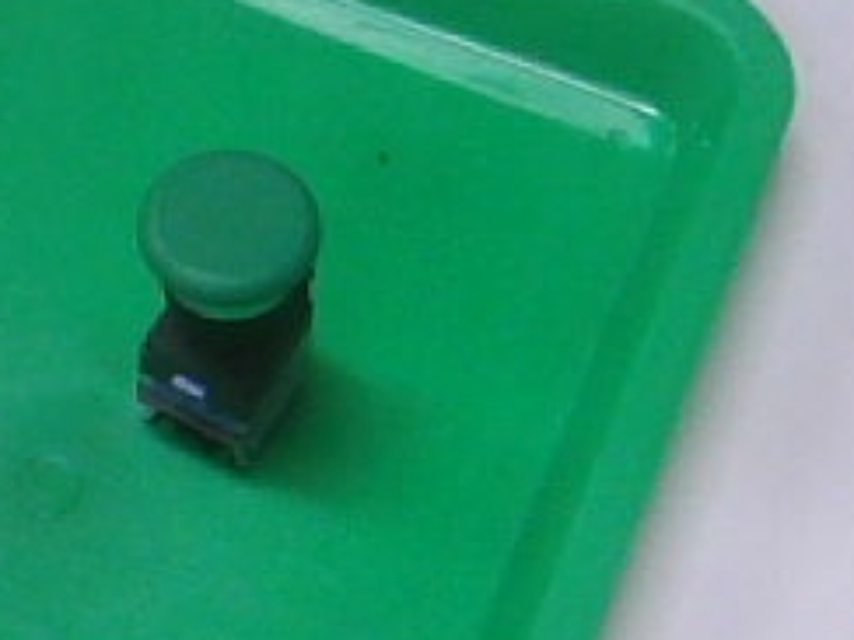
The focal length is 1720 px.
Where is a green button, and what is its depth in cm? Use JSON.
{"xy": [232, 225], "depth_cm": 34.8}
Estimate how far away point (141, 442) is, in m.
0.408
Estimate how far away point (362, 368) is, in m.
0.422
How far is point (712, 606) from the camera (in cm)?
40.0
